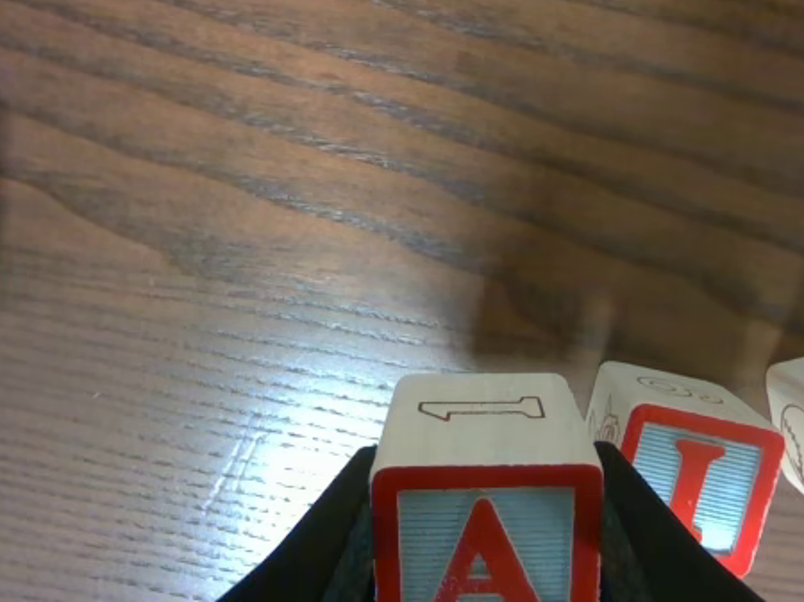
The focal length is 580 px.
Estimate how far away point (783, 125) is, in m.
0.128
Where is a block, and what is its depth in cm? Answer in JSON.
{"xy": [486, 477], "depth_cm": 7.4}
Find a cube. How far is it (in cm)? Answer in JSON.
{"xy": [701, 443], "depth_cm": 10.5}
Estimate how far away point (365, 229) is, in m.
0.132
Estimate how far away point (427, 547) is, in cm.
7.5
